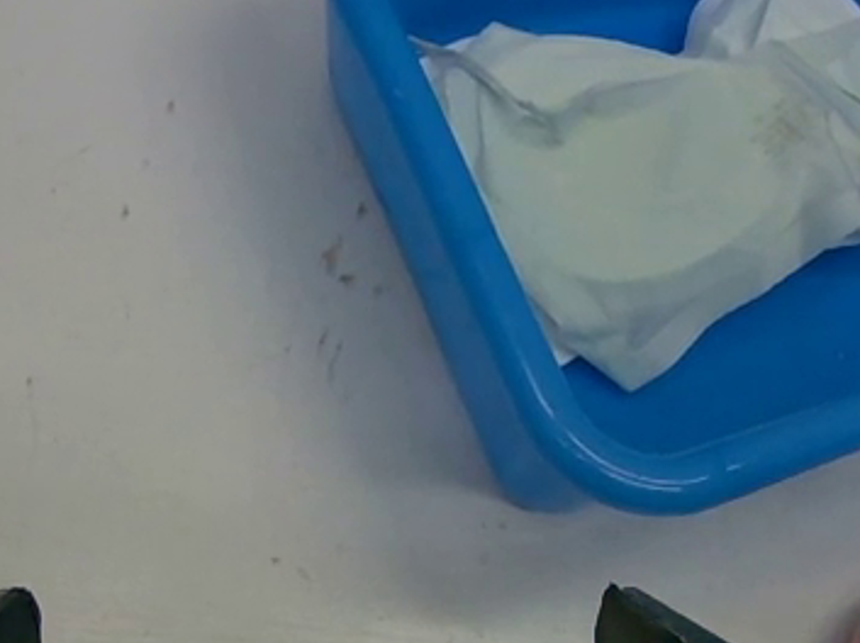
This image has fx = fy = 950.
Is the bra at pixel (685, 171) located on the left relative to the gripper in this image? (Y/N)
N
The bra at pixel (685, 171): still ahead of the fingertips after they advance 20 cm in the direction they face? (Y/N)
Y
